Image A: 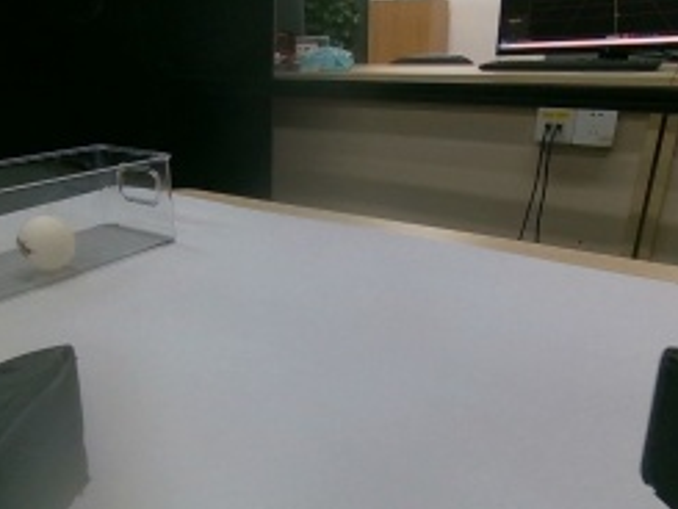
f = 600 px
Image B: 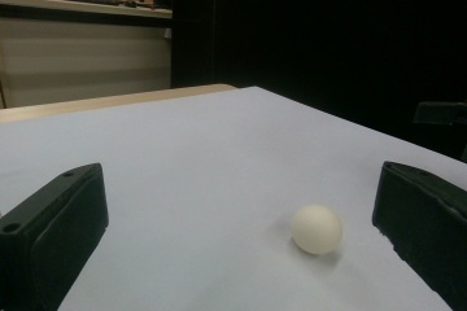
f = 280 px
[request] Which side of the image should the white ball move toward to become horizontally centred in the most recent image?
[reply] Left.
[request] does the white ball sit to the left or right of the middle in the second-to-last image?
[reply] Left.
